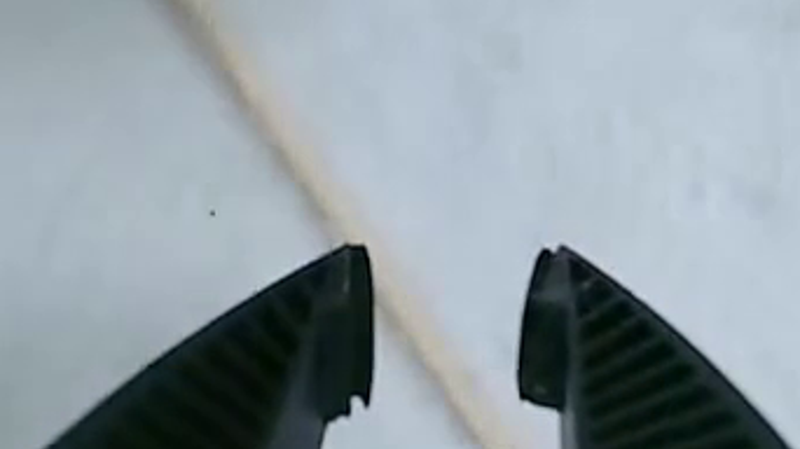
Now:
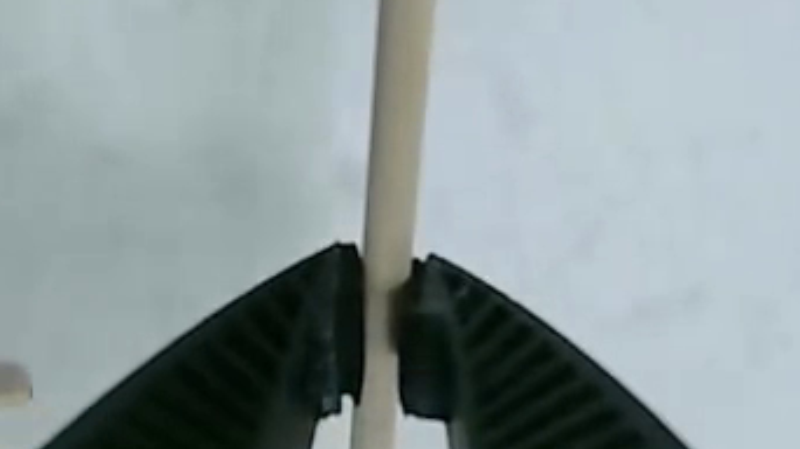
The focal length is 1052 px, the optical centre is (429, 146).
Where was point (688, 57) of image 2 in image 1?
out of view
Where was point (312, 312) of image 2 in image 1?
on the gripper
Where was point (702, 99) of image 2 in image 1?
out of view
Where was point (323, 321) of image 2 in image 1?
on the gripper
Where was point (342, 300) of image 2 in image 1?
on the gripper
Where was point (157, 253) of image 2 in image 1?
out of view
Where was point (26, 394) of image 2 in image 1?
out of view
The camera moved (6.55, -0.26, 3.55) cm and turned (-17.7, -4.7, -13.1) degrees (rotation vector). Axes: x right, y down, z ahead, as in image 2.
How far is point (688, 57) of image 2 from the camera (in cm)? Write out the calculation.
Match in image 1: out of view, so can't triangulate
Depth ≈ 16.8 cm
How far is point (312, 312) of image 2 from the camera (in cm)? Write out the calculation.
Match in image 1: it moves with the camera, so can't triangulate
Depth ≈ 12.1 cm
